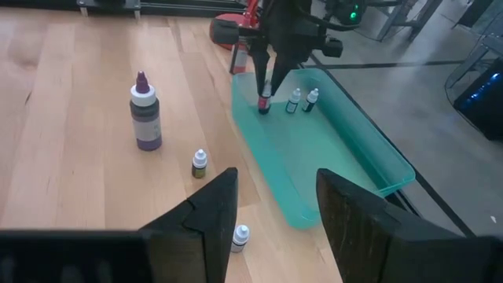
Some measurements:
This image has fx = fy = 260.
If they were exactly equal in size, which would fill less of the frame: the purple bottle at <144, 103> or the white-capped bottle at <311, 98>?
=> the white-capped bottle
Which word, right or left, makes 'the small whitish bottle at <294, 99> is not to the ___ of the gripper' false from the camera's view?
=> right
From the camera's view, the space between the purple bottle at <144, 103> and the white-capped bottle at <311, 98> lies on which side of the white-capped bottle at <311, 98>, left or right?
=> left
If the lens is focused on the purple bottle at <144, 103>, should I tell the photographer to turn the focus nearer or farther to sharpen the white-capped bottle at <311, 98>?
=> farther
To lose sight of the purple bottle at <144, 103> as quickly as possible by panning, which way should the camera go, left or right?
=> right
